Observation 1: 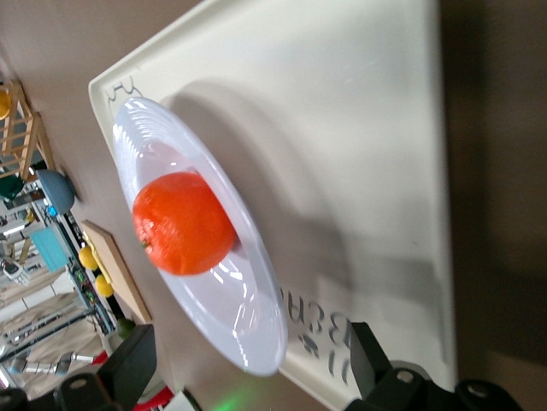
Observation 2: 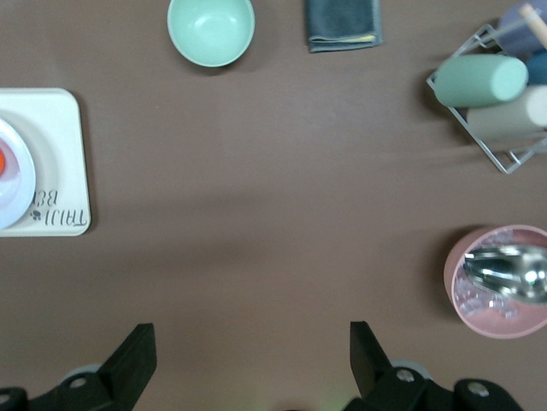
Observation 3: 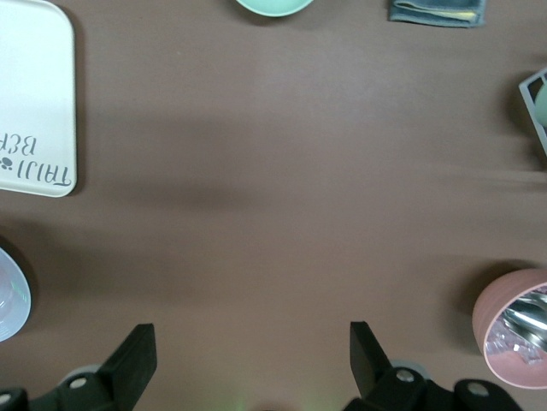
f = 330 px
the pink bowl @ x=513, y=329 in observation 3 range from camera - 0.543 m
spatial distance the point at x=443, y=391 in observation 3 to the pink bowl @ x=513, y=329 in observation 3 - 0.573 m
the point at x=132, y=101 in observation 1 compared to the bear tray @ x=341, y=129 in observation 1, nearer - the bear tray @ x=341, y=129 in observation 1
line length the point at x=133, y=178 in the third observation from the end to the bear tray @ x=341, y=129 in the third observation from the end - 0.197 m
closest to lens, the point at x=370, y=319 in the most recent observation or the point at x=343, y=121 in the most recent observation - the point at x=343, y=121 in the most recent observation
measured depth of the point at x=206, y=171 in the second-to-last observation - 0.607 m
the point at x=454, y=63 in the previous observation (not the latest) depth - 0.496 m
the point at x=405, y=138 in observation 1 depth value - 0.124 m
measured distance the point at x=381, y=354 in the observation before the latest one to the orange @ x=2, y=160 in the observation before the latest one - 0.735 m
